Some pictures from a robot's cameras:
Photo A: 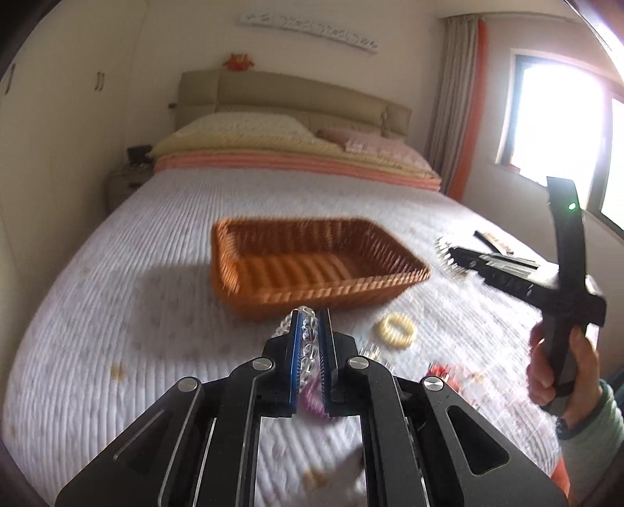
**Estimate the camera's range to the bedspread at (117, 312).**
8.9 in

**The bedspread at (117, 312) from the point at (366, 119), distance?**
78.4 in

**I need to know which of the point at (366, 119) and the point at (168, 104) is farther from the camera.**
The point at (366, 119)

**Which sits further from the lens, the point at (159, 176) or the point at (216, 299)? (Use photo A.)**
The point at (159, 176)

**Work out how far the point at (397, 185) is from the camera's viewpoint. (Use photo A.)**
52.1 in

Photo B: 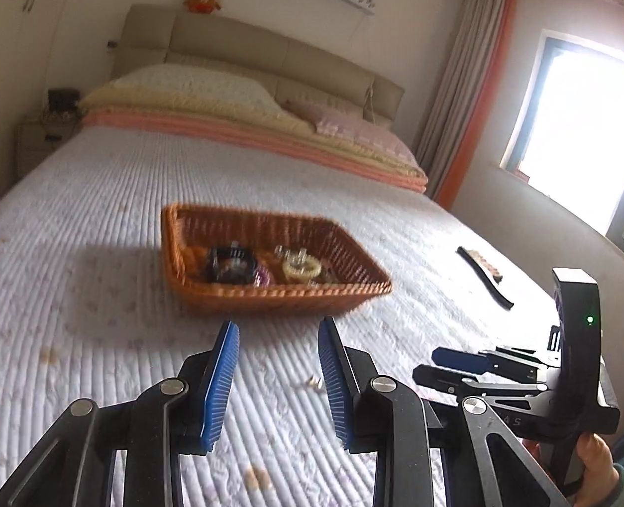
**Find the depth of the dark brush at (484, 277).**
31.4 in

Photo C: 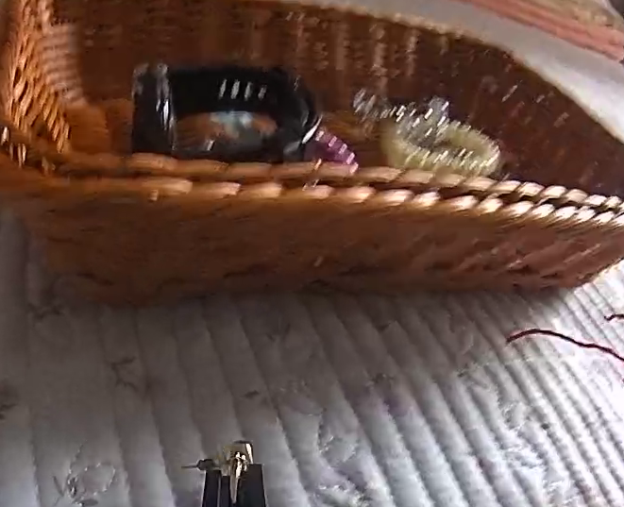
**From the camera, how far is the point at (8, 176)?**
4.3 in

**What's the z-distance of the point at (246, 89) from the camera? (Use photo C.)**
7.9 in

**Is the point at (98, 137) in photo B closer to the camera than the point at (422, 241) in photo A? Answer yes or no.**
No

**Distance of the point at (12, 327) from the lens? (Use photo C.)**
5.9 in

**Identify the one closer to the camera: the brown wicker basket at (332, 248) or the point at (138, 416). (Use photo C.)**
The point at (138, 416)

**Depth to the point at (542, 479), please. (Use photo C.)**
6.4 in

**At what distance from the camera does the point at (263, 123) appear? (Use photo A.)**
42.1 in

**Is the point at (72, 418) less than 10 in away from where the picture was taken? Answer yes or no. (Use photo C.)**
Yes

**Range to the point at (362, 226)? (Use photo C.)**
6.0 in

